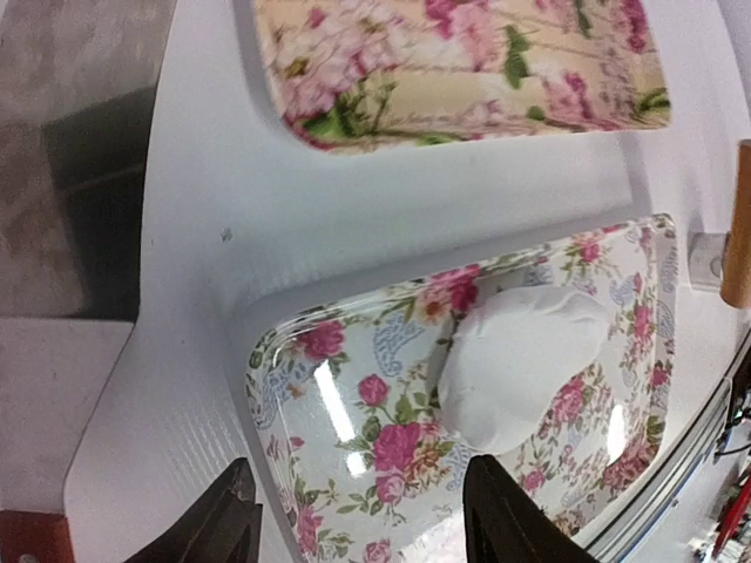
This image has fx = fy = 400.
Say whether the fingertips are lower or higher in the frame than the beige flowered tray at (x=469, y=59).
lower

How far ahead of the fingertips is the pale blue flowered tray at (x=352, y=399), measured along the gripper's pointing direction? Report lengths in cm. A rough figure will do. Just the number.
6

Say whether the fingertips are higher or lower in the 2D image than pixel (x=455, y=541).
higher

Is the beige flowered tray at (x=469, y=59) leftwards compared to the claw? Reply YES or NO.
NO

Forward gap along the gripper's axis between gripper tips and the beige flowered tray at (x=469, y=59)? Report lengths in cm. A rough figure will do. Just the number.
13

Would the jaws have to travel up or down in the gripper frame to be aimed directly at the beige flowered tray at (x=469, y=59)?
up

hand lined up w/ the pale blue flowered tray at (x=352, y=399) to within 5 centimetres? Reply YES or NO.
YES

